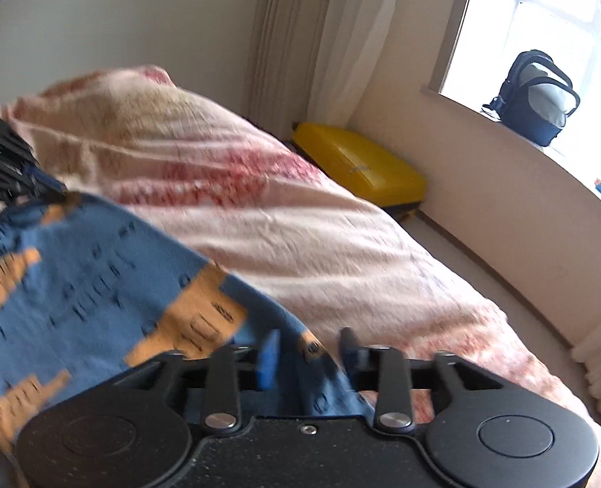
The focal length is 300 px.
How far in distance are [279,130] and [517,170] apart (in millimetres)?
1407

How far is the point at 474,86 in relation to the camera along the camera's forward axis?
4.040ft

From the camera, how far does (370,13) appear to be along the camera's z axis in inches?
42.91

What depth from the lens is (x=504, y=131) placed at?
0.969 m

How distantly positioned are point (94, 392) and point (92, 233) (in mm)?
197

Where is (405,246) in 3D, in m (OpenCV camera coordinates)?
(0.092, 0.001, 0.248)

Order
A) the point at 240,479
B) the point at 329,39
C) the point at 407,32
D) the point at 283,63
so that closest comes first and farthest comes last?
the point at 240,479 < the point at 407,32 < the point at 329,39 < the point at 283,63

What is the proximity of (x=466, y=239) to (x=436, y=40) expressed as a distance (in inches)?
38.41

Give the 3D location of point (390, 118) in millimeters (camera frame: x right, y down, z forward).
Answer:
(447, -640, 1358)

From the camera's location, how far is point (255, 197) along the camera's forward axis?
0.850ft

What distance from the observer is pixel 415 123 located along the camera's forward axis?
1.266 meters

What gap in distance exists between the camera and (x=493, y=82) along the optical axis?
116.5 centimetres

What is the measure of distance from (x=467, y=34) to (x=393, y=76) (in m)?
0.455

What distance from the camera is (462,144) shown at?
3.713ft

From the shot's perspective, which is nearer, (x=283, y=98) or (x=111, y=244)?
(x=111, y=244)

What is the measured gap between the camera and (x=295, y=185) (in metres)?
0.269

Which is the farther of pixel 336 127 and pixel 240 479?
pixel 336 127

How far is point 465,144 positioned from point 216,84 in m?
1.639

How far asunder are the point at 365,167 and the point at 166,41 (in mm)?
1487

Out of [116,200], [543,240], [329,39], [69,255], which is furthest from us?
[329,39]

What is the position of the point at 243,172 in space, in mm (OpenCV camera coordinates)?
(-53, -67, 271)

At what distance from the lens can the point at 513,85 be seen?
37.27 inches
